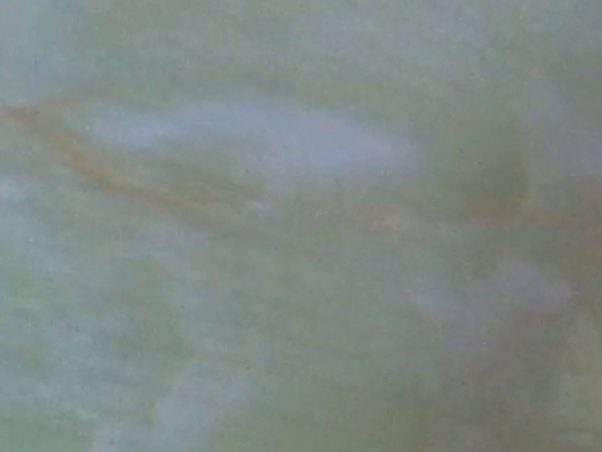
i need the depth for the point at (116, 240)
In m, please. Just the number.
0.074
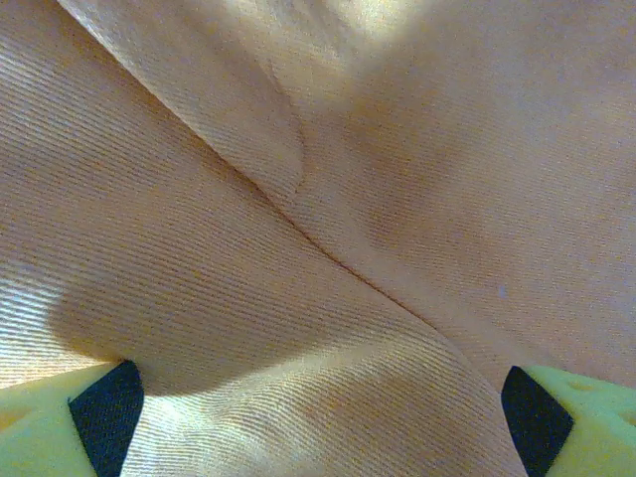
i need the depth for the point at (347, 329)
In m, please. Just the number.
0.105
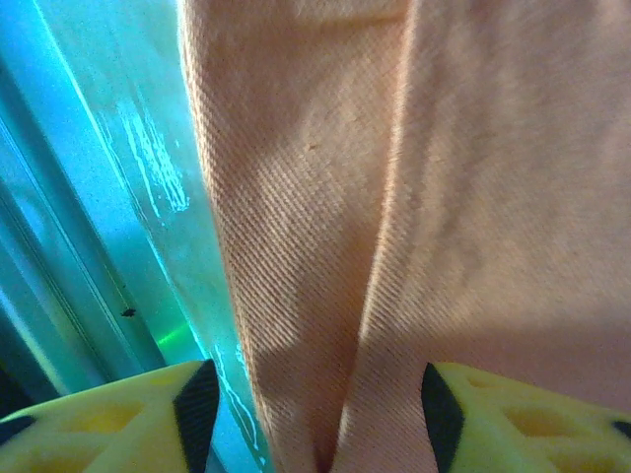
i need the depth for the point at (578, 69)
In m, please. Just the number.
0.085
